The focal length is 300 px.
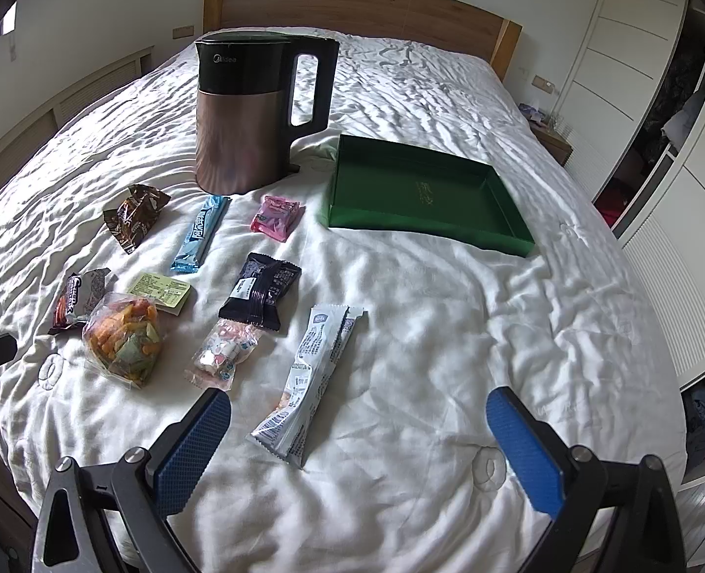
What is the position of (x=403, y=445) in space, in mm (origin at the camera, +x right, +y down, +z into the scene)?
(41, 130, 221)

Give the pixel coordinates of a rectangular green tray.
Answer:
[418,194]

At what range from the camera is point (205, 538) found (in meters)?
0.150

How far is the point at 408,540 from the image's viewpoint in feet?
0.564

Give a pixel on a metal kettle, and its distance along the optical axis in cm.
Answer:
(241, 120), 33.2 cm

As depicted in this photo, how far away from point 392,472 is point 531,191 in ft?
1.941

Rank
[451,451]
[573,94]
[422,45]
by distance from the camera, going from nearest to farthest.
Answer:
[451,451]
[422,45]
[573,94]

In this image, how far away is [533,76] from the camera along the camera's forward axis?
135.1 centimetres

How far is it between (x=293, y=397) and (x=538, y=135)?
6.118ft

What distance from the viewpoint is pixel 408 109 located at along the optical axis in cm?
70.7

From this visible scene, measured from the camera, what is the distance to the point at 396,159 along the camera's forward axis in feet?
1.678

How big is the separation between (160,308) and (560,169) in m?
0.946

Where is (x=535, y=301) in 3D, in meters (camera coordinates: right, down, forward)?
(0.240, 0.018, 0.348)

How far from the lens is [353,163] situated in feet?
1.573

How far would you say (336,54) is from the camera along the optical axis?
0.311 meters

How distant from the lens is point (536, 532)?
0.170 metres

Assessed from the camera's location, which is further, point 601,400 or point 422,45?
point 422,45

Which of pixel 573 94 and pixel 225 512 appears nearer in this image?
pixel 225 512

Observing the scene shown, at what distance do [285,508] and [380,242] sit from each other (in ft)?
0.980
